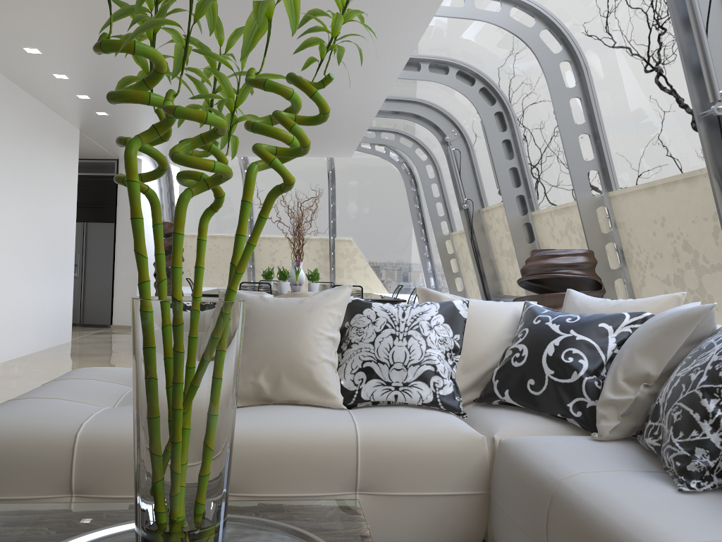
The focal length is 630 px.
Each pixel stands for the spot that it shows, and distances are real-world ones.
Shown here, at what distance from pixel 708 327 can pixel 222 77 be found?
5.25 feet

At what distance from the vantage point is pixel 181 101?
23.0 feet

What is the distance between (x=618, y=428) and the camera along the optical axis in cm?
201

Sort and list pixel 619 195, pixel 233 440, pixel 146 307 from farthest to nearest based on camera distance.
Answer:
pixel 619 195 > pixel 233 440 > pixel 146 307

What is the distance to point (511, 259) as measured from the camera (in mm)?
7336

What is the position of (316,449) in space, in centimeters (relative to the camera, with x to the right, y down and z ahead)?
(-15, 60, 209)

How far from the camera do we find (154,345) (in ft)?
3.43

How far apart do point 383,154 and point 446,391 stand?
329 inches

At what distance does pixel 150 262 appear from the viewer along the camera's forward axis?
11120mm

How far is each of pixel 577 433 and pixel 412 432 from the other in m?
0.60

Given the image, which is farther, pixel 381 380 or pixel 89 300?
pixel 89 300

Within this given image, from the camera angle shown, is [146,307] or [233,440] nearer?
[146,307]

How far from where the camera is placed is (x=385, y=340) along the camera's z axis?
8.30 feet

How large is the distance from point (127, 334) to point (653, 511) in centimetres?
944

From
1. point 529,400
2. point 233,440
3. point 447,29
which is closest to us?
point 233,440

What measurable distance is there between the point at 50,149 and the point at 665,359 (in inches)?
297

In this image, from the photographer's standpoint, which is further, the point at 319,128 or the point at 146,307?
the point at 319,128

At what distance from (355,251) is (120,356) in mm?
5182

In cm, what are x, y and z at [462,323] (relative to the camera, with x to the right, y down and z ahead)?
(44, 23, 269)

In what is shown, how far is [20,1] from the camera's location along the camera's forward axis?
14.8ft

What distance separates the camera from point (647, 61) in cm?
418

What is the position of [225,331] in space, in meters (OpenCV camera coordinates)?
(-0.23, 0.10, 1.08)

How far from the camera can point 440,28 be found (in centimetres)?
560
